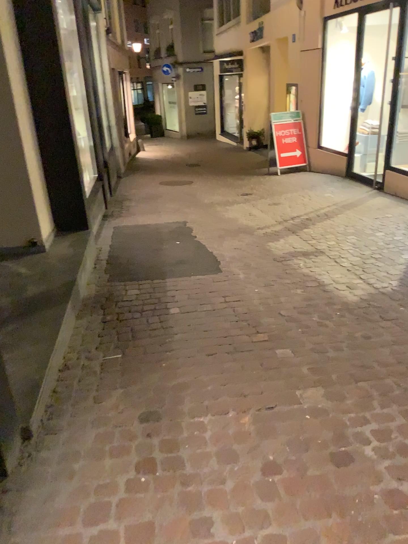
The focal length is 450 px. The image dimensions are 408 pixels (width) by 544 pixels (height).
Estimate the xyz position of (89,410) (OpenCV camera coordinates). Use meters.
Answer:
(-0.53, 0.68, 2.12)

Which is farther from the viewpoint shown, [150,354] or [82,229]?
[82,229]

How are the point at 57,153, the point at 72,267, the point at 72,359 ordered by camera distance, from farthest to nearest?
the point at 57,153 → the point at 72,267 → the point at 72,359

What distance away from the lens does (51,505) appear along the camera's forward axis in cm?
160

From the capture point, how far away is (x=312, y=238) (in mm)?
4723

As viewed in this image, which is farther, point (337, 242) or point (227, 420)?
point (337, 242)

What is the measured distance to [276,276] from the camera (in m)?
3.73

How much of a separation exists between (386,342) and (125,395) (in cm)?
153

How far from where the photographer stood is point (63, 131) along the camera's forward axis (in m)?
4.29

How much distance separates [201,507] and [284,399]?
73cm

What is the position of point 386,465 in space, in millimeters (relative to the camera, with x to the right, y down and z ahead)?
(707, 767, 1738)

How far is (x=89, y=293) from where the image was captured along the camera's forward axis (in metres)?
3.52

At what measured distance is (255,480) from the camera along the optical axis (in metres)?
1.68

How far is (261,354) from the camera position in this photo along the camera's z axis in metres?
2.56

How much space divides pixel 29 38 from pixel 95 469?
3.59m

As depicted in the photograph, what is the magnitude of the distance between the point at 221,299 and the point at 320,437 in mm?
1563

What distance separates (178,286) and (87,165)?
214cm

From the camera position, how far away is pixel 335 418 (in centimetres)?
200

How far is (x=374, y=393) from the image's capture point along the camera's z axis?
2166 mm

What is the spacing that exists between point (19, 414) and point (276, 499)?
1191 mm

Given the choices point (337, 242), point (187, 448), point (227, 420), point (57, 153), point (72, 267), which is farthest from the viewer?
point (337, 242)

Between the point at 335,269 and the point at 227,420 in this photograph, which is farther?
the point at 335,269

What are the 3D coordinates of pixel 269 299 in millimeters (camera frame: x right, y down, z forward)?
(488, 245, 3297)
